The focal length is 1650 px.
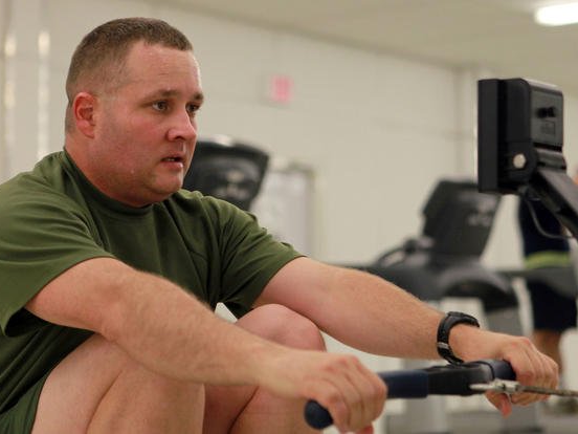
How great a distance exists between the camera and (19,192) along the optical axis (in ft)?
8.35

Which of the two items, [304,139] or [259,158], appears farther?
[304,139]

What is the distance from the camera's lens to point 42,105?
8699 mm

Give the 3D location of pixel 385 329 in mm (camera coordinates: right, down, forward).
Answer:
(166, 193, 2815)

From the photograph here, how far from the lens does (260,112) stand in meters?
10.6

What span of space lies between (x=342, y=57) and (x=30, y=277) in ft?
30.0

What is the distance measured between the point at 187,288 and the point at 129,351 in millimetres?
654

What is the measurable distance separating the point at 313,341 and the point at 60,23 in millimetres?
6486

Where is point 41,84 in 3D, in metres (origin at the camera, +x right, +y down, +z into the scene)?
(-1.31, -0.70, 8.70)

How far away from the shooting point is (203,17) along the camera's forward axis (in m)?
10.1

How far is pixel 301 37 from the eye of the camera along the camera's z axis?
11001mm

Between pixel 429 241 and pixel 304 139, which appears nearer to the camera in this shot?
pixel 429 241

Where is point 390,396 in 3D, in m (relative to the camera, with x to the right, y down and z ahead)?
(0.12, 0.21, 1.90)

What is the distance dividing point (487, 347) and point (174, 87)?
0.66m

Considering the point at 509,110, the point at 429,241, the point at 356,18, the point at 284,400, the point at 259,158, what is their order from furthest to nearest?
the point at 356,18 → the point at 429,241 → the point at 259,158 → the point at 284,400 → the point at 509,110

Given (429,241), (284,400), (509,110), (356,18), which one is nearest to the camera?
(509,110)

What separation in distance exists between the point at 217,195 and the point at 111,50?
3548mm

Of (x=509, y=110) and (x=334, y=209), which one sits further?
(x=334, y=209)

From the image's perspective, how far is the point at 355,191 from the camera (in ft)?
37.5

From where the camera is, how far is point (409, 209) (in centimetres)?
1202

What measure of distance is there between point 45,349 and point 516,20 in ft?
26.9

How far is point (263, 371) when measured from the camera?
6.69ft

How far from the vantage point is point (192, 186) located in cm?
632
